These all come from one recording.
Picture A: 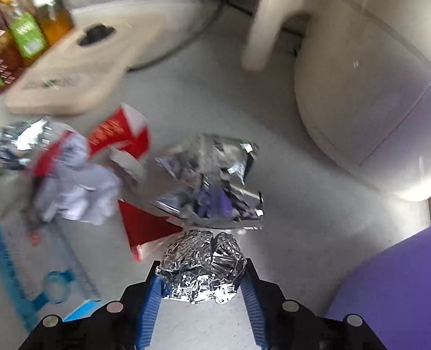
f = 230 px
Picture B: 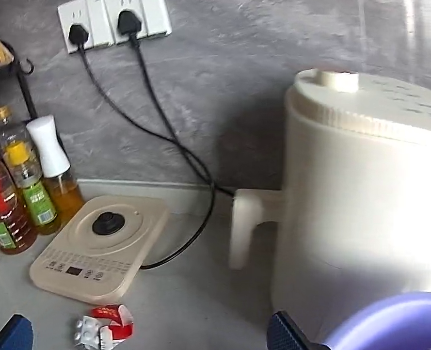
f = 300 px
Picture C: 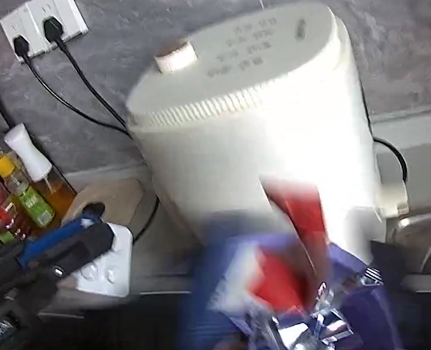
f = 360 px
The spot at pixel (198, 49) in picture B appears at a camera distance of 386 millimetres.
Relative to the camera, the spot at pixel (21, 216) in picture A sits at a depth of 122 millimetres.
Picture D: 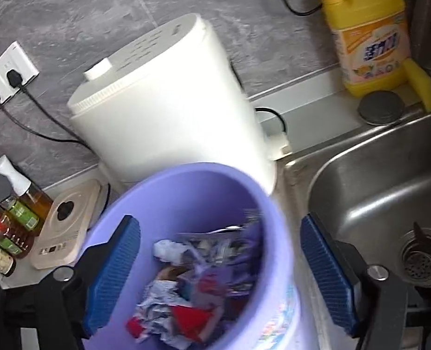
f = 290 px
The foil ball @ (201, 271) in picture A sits 100 millimetres from the camera.
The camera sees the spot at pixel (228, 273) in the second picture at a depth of 391 millimetres.
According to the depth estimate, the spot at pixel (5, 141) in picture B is 432 millimetres from the camera.
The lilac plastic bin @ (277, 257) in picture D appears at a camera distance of 164 millimetres.
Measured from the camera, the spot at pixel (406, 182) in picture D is 443 millimetres away.
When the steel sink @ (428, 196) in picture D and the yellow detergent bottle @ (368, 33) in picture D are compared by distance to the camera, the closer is the yellow detergent bottle.
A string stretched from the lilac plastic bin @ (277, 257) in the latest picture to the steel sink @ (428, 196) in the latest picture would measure 440 millimetres.
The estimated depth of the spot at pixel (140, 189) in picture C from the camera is 631 millimetres.
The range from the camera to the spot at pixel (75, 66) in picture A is 206 millimetres.
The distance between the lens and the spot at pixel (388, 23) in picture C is 368 millimetres.
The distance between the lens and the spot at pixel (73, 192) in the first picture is 119 millimetres.
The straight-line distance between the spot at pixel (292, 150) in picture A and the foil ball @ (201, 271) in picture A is 139 millimetres.
